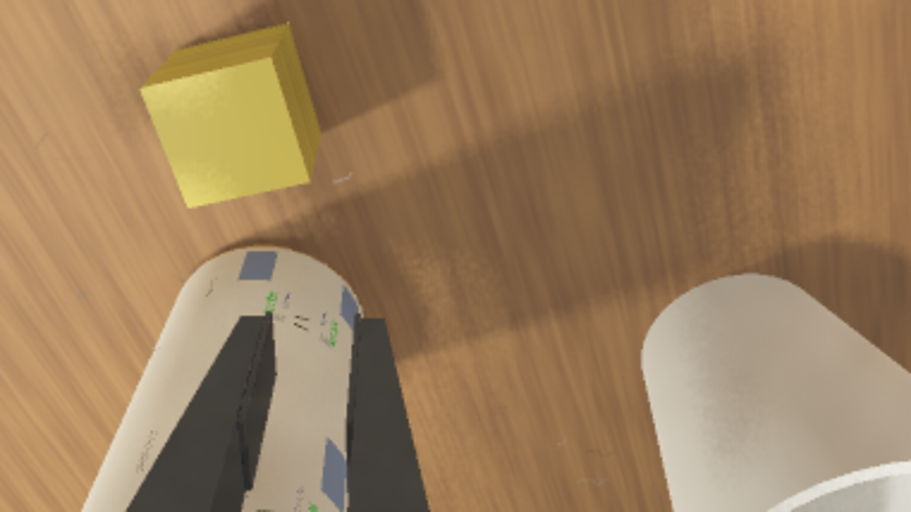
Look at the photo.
How far forward, along the gripper's axis, is the block @ (235, 116) from the tips of the jaws in mm?
56

How much lateral travel brings the tool tip in line with the block @ (235, 116) in mm?
21 to the left

How far should the end effector advance along its axis to be level with the surface at (68, 185) in mm?
84

For alignment with the block @ (235, 116), how much vertical motion in the tool frame does the gripper need in mm?
15 up

In the photo, does the surface at (68, 185) appear to the left of the hand?
Yes

